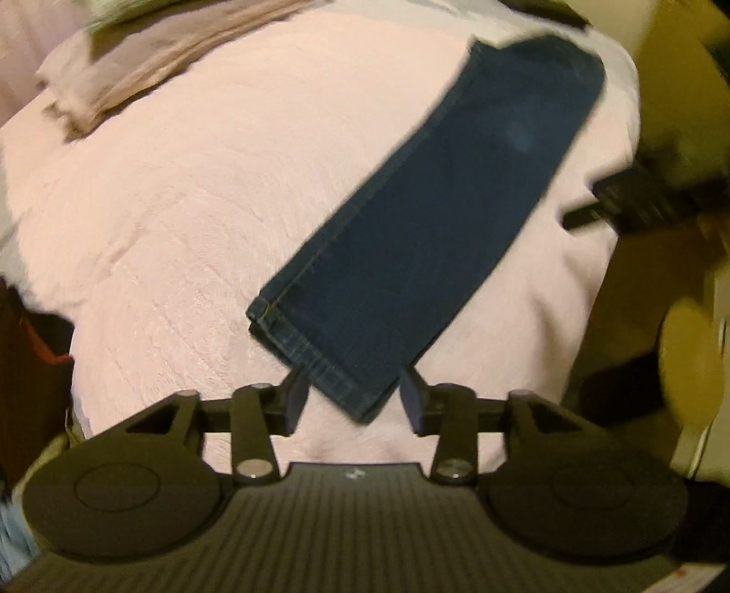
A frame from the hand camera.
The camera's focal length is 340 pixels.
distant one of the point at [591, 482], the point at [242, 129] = point at [242, 129]
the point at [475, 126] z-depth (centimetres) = 39.2
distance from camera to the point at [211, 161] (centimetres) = 39.6
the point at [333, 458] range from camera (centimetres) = 24.2
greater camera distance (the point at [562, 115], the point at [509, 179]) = point at [562, 115]
